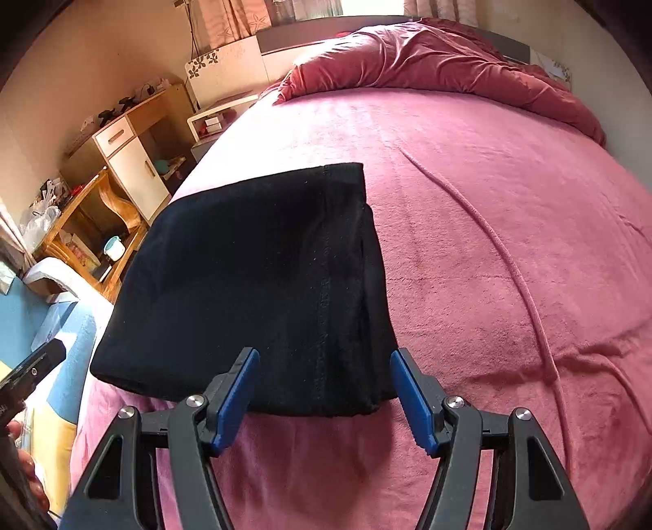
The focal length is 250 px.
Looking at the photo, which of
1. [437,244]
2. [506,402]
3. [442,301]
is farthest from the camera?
[437,244]

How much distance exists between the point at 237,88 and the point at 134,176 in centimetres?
88.7

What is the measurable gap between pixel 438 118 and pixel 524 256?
1.464ft

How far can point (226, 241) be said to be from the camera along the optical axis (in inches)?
8.14

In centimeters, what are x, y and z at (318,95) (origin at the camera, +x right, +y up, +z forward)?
(-1.7, 67.3, 70.0)

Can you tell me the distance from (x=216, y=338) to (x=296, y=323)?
0.060 meters

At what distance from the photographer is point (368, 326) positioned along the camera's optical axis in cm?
13.8

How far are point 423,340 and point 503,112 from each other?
0.844 metres

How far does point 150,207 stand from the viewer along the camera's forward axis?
1174 millimetres

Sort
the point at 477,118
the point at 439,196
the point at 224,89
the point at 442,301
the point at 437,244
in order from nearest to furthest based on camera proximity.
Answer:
the point at 442,301 → the point at 437,244 → the point at 439,196 → the point at 477,118 → the point at 224,89

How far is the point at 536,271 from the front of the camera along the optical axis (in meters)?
0.197

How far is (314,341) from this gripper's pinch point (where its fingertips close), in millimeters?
14

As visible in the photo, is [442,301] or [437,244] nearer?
[442,301]

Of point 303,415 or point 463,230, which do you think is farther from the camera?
point 463,230

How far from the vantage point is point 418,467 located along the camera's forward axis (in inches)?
5.51

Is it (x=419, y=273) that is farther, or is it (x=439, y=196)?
(x=439, y=196)

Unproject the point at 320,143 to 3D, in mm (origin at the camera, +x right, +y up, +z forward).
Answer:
(-4, 268, 422)

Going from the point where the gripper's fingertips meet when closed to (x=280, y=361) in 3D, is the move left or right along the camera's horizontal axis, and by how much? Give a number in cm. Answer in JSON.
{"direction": "left", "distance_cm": 2.6}

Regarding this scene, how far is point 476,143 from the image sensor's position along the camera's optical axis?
36.6 centimetres

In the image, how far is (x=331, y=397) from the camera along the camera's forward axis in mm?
119

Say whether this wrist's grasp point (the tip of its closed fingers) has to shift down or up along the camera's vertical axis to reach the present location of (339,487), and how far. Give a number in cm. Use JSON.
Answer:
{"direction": "down", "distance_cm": 11.5}

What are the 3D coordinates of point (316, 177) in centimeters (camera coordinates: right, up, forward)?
(-0.6, 9.1, 19.8)

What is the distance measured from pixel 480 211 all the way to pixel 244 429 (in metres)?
0.346

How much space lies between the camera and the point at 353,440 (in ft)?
0.529

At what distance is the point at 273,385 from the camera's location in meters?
0.130

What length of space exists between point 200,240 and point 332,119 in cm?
47.8

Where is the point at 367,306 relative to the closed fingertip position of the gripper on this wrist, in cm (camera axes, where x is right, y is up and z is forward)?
(2.4, 2.4, 1.4)
